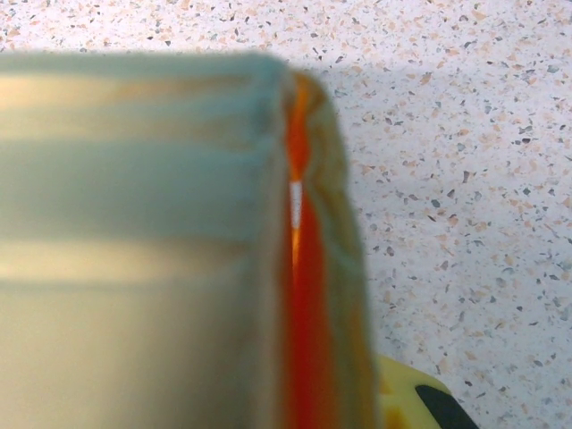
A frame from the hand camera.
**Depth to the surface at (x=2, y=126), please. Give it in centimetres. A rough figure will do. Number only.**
14

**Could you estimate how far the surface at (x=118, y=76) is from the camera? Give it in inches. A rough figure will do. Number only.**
6

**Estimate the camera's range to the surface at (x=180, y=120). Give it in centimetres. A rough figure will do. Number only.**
14

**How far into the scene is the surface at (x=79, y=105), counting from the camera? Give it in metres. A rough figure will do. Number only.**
0.14

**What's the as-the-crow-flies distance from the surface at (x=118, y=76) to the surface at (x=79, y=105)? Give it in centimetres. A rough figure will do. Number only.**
2

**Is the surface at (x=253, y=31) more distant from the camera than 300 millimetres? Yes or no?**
no

